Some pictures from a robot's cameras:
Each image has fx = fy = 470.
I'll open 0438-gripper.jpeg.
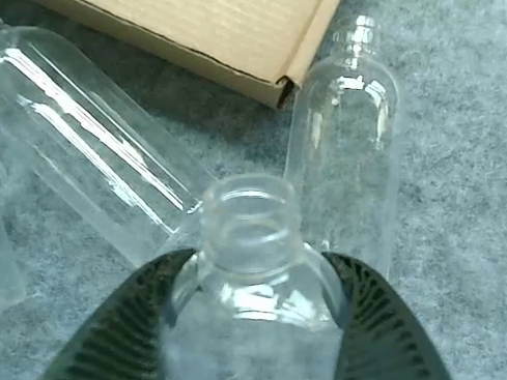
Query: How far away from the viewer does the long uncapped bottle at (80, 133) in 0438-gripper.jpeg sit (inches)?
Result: 7.5 inches
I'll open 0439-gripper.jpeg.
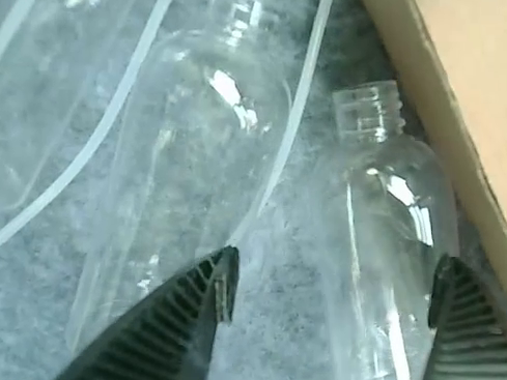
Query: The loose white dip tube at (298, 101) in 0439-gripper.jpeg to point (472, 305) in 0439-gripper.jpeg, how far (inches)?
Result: 3.0 inches
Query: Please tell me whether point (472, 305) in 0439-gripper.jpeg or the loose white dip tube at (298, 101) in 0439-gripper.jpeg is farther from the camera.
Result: The loose white dip tube at (298, 101) in 0439-gripper.jpeg
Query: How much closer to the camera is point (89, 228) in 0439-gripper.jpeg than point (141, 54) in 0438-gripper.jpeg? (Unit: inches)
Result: 1.4 inches
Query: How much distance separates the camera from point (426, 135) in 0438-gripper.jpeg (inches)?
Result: 7.6 inches
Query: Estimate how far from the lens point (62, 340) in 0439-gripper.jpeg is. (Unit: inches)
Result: 6.7 inches
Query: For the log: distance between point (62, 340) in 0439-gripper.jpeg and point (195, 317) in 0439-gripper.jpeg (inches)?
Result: 3.6 inches
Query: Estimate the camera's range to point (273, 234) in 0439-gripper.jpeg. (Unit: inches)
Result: 6.2 inches
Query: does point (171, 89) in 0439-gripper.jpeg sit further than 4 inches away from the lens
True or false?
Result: True
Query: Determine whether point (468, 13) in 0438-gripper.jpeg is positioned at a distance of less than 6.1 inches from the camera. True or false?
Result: False
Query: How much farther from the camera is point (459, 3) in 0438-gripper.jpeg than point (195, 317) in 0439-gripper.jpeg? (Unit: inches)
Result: 3.8 inches
